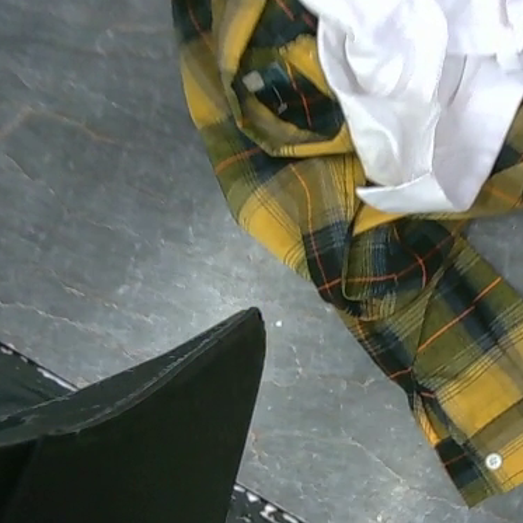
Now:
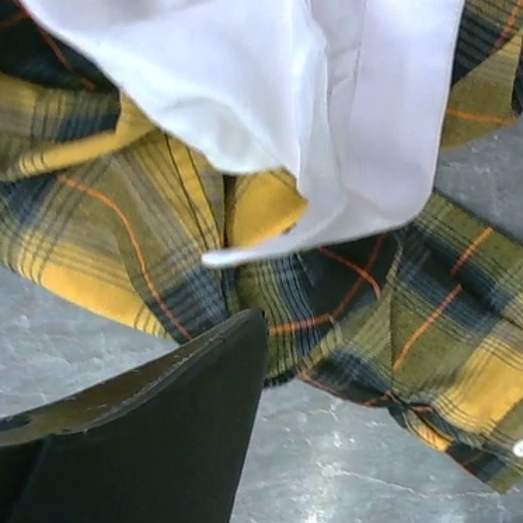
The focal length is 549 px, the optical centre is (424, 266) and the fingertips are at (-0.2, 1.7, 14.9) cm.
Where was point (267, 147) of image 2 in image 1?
[397, 166]
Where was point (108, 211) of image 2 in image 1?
[301, 190]
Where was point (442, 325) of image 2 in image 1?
[456, 331]
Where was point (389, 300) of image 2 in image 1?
[428, 298]
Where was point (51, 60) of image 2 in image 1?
[305, 120]
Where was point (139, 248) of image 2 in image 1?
[311, 208]
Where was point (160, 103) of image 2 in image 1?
[361, 128]
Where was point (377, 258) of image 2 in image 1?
[430, 257]
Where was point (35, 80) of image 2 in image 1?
[297, 125]
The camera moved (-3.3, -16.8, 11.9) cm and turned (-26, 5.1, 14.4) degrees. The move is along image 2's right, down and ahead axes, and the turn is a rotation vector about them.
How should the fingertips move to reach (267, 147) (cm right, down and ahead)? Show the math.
In image 1: (397, 166)
Lens distortion: small
Corrected for the turn = (397, 166) rotated by (26, -5.1, -14.4) degrees = (270, -117)
Parallax in y = -117 - 147 = -264 px
Pixels from centre = -117 - 266 = -383 px
Depth = (focal length × move down - pixels from centre × move ahead) / parallax = (549 × (-16.8) - (-383) × 11.9) / (-264) = (-9223.2 - (-4557.7)) / (-264) = -4665.5 / (-264) = 17.7 cm
Right of the camera = (x - centre x) × depth / focal length = (267 - 424) × 17.7 / 549 = -5.1 cm
Down from the camera = (y - centre y) × depth / focal length = (147 - 266) × 17.7 / 549 = -3.8 cm
From the fingertips = (right, down, depth) - fingertips = (-5.1, -3.8, 17.7) - (-0.2, 1.7, 14.9) = (-4.9, -5.5, 2.8) cm
Between the fingers? no
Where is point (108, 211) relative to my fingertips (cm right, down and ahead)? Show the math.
In image 1: (301, 190)
Lens distortion: small
Corrected for the turn = (301, 190) rotated by (26, -5.1, -14.4) degrees = (167, -55)
Parallax in y = -55 - 211 = -266 px
Pixels from centre = -55 - 266 = -321 px
Depth = (focal length × move down - pixels from centre × move ahead) / parallax = (549 × (-16.8) - (-321) × 11.9) / (-266) = (-9223.2 - (-3819.9)) / (-266) = -5403.3 / (-266) = 20.3 cm
Right of the camera = (x - centre x) × depth / focal length = (108 - 424) × 20.3 / 549 = -11.7 cm
Down from the camera = (y - centre y) × depth / focal length = (211 - 266) × 20.3 / 549 = -2.0 cm
From the fingertips = (right, down, depth) - fingertips = (-11.7, -2.0, 20.3) - (-0.2, 1.7, 14.9) = (-11.5, -3.7, 5.4) cm
Between the fingers? no
